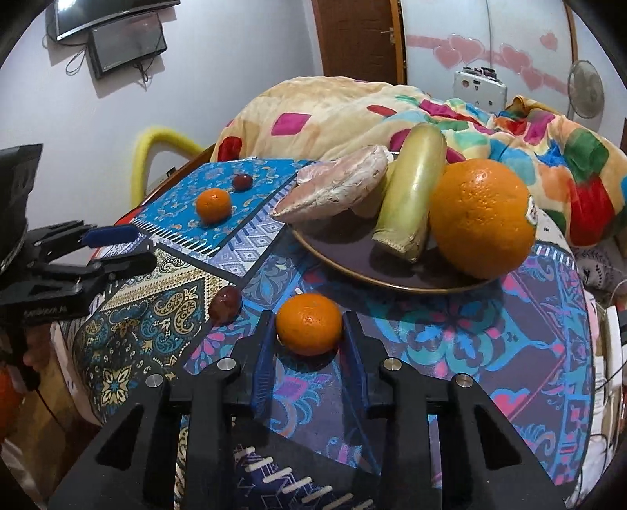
The scene depth at the yellow-green fruit at (412, 184) is 134 mm.
The scene depth at pixel (245, 385) is 70 mm.
The scene depth at the brown plate at (352, 270) is 131 mm.
The scene depth at the big orange at (480, 218) is 89 mm.
The scene depth at the small tangerine at (309, 323) is 107 mm.
The scene depth at pixel (428, 255) is 147 mm.
